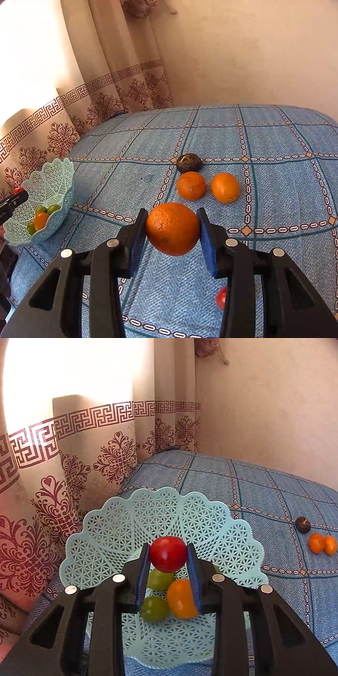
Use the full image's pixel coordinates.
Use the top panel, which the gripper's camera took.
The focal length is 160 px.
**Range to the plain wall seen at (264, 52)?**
25.7 inches

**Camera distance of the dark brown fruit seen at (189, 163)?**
9.8 inches

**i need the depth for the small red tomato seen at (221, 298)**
4.0 inches

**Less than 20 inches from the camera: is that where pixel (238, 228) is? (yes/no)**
yes

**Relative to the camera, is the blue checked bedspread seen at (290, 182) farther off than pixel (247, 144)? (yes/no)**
no

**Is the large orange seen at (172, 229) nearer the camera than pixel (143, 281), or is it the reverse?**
the large orange seen at (172, 229)

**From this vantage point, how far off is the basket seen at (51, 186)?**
11.8 inches

